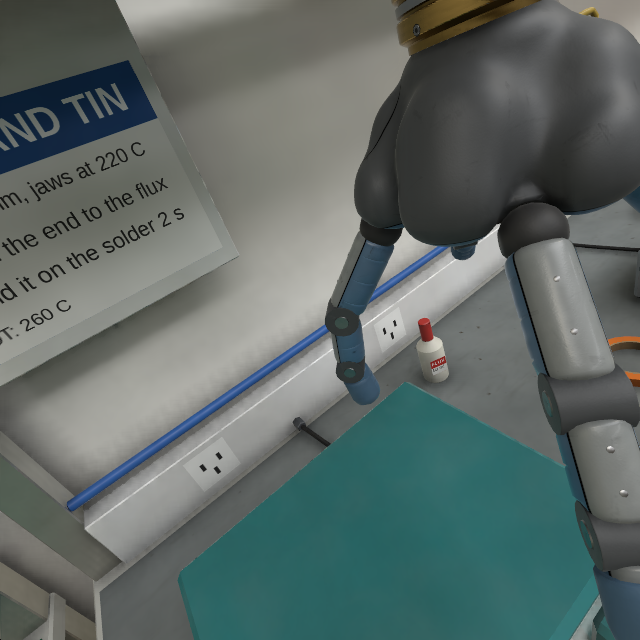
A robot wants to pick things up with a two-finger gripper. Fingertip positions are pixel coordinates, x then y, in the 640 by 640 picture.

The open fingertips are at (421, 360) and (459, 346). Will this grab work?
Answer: No

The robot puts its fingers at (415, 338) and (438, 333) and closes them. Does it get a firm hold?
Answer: Yes

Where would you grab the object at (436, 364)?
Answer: [[409, 344], [446, 336]]

